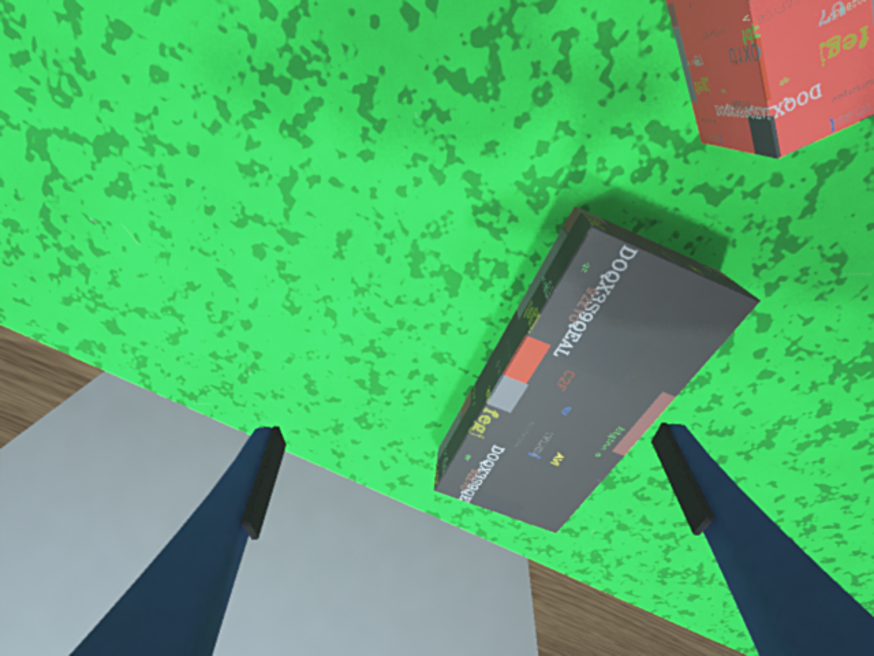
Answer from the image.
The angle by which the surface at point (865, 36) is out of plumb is 90°.
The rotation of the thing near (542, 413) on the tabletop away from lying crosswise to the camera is 68°.
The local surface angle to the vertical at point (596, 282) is 90°.
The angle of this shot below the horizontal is 61°.
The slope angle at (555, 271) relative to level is 89°.
